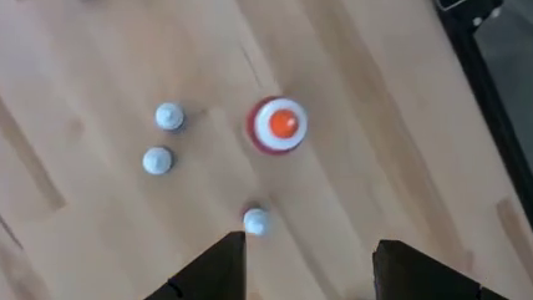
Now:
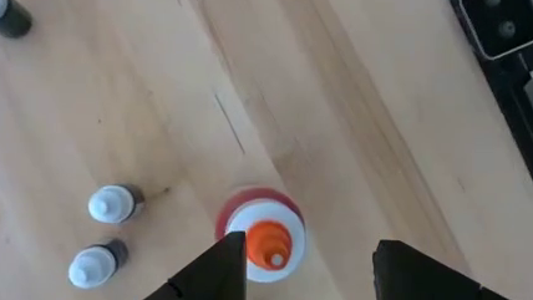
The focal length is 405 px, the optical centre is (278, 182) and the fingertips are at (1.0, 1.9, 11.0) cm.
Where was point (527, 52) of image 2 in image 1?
[470, 5]
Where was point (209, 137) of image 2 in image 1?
[234, 73]
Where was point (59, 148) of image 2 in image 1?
[124, 81]
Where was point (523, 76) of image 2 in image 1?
[470, 24]
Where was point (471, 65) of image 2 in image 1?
[432, 16]
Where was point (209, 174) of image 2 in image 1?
[234, 101]
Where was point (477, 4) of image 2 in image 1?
out of view
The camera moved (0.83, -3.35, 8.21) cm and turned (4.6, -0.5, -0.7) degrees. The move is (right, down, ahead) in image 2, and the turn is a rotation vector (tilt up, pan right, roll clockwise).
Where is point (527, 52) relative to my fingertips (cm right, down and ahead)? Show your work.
In image 1: (470, 5)
Lens distortion: small
With the camera's turn undone = (470, 5) rotated by (-4.6, 0.5, 0.7) degrees = (470, 44)
Shift in x = 470 - 527 = -57 px
Pixels from centre = 470 - 278 = 192 px
Depth = (focal length * move right - pixels from centre * move ahead) / shift = (405 * 0.83 - 192 * 8.21) / (-57) = (336.15 - 1576.32) / (-57) = -1240.17 / (-57) = 21.8 cm
Right of the camera: about 13.6 cm
Down from the camera: about -7.1 cm
From the fingertips = (right, down, depth) - fingertips = (13.6, -7.1, 21.8) - (1.0, 1.9, 11.0) = (12.6, -9.0, 10.8) cm
Between the fingers? no
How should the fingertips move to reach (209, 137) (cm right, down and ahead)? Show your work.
In image 1: (234, 73)
Lens distortion: small
With the camera's turn undone = (234, 73) rotated by (-4.6, 0.5, 0.7) degrees = (239, 107)
Shift in x = 239 - 209 = 30 px
Pixels from centre = 239 - 278 = -39 px
Depth = (focal length * move right - pixels from centre * move ahead) / shift = (405 * 0.83 - (-39) * 8.21) / 30 = (336.15 - (-320.19)) / 30 = 656.34 / 30 = 21.9 cm
Right of the camera = (x - centre x) * depth / focal length = (209 - 278) * 21.9 / 405 = -3.7 cm
Down from the camera = (y - centre y) * depth / focal length = (137 - 182) * 21.9 / 405 = -2.4 cm
From the fingertips = (right, down, depth) - fingertips = (-3.7, -2.4, 21.9) - (1.0, 1.9, 11.0) = (-4.7, -4.3, 10.9) cm
Between the fingers? no
